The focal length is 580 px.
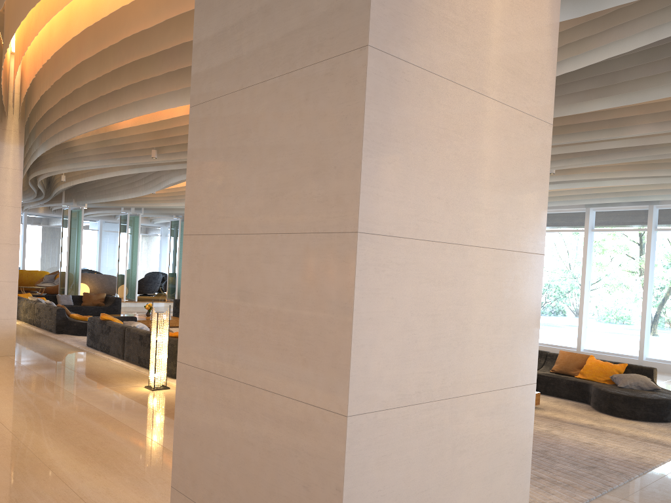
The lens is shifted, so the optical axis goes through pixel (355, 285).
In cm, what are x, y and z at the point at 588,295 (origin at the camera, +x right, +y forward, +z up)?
(542, 1351, -23)

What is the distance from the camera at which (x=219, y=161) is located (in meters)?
2.63

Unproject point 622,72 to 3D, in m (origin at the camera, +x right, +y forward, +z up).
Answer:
(2.51, 5.46, 2.00)

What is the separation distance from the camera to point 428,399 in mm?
2261

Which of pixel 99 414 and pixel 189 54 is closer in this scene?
pixel 189 54

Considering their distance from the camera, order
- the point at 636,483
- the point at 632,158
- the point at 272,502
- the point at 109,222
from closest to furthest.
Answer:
the point at 272,502, the point at 636,483, the point at 632,158, the point at 109,222

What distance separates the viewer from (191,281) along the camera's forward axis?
9.14 feet

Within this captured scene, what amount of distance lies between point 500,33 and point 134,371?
8.13 metres

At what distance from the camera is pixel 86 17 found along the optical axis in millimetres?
5545

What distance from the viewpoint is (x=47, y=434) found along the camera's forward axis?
5626mm

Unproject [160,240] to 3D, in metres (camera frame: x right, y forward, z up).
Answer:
(-9.89, 29.42, 2.28)

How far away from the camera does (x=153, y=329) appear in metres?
7.88

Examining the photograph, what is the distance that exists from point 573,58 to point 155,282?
22.8 m

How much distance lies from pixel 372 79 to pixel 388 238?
1.78 ft

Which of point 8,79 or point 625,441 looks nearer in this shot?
point 625,441

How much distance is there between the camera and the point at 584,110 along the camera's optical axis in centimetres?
595

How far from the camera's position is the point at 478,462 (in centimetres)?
252

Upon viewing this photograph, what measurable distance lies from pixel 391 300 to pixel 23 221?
89.3 feet

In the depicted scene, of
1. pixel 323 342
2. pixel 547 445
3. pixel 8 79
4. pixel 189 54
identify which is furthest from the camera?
pixel 8 79

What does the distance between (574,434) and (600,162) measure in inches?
161

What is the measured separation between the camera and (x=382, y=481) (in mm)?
2105

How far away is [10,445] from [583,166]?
804cm
